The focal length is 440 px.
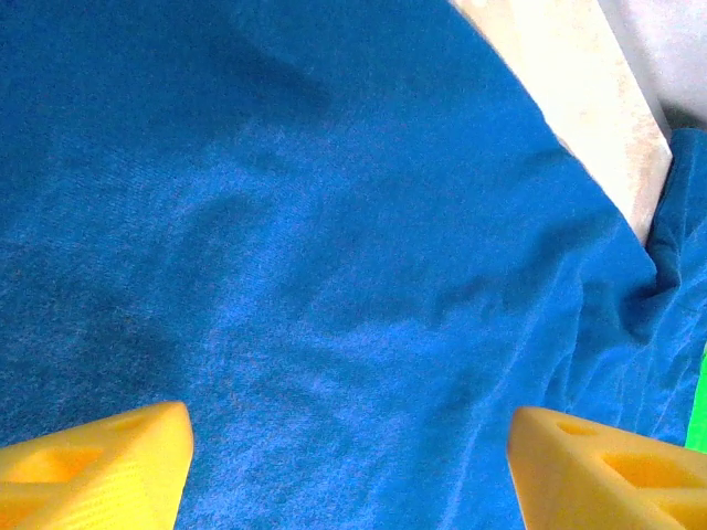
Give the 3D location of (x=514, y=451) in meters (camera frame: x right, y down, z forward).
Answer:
(0.036, 0.039, 0.092)

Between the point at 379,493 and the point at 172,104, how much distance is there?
148 millimetres

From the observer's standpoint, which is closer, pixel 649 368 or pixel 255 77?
pixel 255 77

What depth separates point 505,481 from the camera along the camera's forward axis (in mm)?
220

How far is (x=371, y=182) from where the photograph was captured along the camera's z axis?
0.129 meters

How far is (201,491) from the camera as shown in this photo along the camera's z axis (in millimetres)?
116

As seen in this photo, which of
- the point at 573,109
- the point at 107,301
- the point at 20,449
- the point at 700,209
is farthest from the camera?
the point at 700,209

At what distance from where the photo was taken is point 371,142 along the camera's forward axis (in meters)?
0.126

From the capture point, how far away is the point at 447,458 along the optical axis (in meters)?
0.177

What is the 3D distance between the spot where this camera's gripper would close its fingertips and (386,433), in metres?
0.073

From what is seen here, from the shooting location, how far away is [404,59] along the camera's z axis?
0.422 ft

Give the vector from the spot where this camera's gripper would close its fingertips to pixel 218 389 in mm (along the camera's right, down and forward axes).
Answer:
(-34, -3, 19)

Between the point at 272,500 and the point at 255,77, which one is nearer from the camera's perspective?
the point at 255,77

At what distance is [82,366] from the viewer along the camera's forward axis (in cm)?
9.4

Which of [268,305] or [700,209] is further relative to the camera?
[700,209]

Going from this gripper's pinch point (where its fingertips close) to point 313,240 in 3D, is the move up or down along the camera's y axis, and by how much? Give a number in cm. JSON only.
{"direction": "up", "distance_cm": 4.2}

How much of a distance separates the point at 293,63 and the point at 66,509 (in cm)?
10.1

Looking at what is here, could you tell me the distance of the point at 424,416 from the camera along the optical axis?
0.170 meters

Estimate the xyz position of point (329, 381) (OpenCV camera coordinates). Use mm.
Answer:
(-5, 35, 136)

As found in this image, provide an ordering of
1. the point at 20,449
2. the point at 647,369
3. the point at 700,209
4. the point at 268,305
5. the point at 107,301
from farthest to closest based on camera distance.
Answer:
the point at 647,369
the point at 700,209
the point at 268,305
the point at 107,301
the point at 20,449

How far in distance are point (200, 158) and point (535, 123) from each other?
0.141 meters

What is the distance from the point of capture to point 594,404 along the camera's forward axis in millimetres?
277

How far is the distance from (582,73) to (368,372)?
0.574 feet

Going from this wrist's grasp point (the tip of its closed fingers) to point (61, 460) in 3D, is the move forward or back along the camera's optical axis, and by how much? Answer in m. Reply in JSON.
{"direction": "back", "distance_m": 0.021}

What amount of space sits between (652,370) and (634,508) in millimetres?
384

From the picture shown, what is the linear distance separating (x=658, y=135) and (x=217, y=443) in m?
0.326

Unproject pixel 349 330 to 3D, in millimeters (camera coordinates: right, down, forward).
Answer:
(1, 19, 137)
